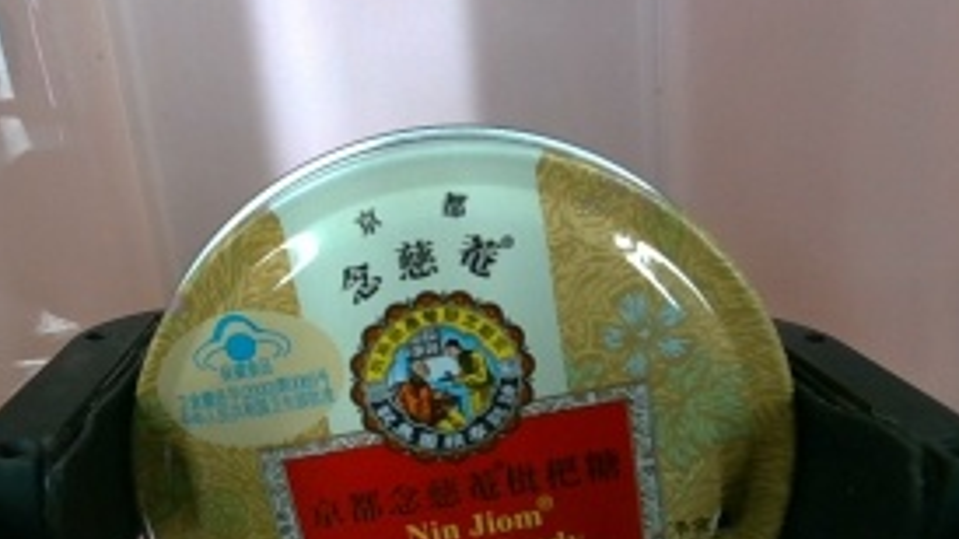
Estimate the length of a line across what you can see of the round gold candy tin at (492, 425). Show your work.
Physical size ≈ 6.2 cm
Edges: (138, 425), (789, 425)
Size in pixels = 789 - 138 = 651 px
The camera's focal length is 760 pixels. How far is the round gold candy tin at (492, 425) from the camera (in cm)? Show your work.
Distance = focal length × physical size / size in pixels = 760 × 6.2 / 651 = 7.2 cm
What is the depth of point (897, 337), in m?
0.225
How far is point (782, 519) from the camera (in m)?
0.074
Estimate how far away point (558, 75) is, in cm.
20.2
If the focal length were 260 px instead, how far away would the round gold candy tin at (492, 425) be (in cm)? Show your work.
Distance = focal length × physical size / size in pixels = 260 × 6.2 / 651 = 2.5 cm
